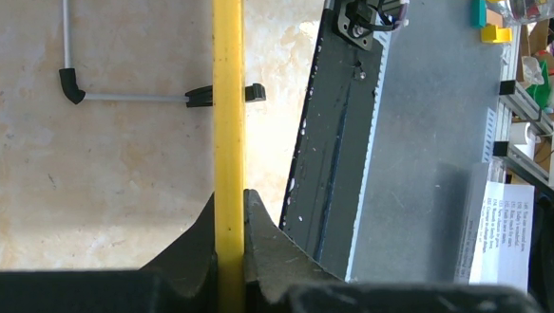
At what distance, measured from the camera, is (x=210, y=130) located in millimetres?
366

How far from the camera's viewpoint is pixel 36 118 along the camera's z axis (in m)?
0.262

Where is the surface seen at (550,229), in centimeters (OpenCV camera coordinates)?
(66.5, 17.7, 107.7)

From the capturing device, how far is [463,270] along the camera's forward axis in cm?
65.4

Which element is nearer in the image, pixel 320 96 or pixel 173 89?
pixel 173 89

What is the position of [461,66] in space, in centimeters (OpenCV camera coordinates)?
(31.0, -15.3, 72.6)

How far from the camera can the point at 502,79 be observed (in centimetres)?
85.6

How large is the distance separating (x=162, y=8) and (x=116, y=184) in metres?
0.150

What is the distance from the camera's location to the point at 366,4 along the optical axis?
51.2 cm

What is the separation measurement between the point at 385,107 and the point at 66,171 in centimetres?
41.2

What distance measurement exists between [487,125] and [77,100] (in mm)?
749

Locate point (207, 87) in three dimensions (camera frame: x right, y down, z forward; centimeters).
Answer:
(-6.2, -6.1, 35.7)

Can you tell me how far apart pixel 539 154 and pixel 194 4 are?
94.7cm

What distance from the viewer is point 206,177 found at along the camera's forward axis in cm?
36.3

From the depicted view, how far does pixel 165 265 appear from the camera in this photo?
0.260ft

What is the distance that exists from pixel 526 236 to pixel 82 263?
2.355 ft

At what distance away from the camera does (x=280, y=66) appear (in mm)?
428

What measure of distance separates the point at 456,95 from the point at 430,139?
0.116 metres

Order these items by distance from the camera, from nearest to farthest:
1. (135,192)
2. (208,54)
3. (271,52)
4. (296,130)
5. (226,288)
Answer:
(226,288)
(135,192)
(208,54)
(271,52)
(296,130)

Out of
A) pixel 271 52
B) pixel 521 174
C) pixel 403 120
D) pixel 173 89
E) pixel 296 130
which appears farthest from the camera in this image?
pixel 521 174

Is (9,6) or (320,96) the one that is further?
(320,96)

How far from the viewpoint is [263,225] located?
0.109 meters
